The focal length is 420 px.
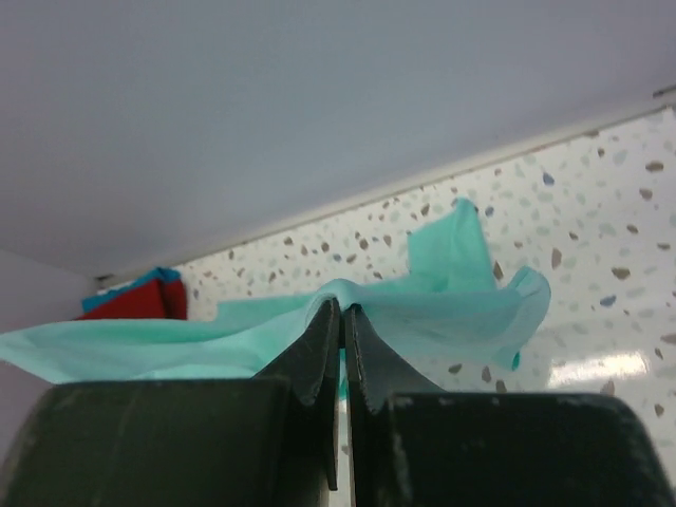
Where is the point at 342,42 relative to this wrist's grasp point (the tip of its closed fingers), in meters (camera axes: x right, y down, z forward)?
(-0.003, -0.251, 0.294)

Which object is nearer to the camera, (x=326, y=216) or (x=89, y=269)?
(x=326, y=216)

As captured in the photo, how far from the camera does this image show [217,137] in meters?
0.554

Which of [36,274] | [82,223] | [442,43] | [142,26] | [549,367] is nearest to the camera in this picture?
[142,26]

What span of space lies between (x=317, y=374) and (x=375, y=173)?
0.613m

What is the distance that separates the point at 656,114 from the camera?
1.794 feet

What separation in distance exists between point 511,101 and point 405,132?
146mm

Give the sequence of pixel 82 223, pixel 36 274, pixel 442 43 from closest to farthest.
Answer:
pixel 442 43 < pixel 82 223 < pixel 36 274

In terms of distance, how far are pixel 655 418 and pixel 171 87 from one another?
65.1cm

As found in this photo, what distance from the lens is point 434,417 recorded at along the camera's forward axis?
3.2 centimetres

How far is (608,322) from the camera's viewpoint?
0.493m

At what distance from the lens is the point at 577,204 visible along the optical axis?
0.553 metres

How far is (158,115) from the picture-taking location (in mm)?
508

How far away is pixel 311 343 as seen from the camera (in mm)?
100

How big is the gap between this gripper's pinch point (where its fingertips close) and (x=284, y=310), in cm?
55.9

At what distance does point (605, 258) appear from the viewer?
51.7cm

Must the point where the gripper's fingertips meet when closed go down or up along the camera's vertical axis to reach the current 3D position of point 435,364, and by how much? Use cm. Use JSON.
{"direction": "down", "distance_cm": 12.4}

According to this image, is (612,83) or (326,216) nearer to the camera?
(612,83)

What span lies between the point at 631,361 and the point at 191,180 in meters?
0.633

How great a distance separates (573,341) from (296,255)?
43.9 centimetres

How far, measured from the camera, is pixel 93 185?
621mm

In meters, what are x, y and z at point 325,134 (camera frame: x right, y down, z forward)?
(-0.028, -0.173, 0.572)

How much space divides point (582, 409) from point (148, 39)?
499mm

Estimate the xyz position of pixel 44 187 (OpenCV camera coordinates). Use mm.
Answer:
(-453, -109, 616)

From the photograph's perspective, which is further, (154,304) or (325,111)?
(154,304)

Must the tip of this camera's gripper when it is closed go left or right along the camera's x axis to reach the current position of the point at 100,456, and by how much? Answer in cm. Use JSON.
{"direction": "left", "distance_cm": 1.7}

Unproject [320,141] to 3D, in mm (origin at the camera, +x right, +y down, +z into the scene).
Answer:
(-36, -167, 583)
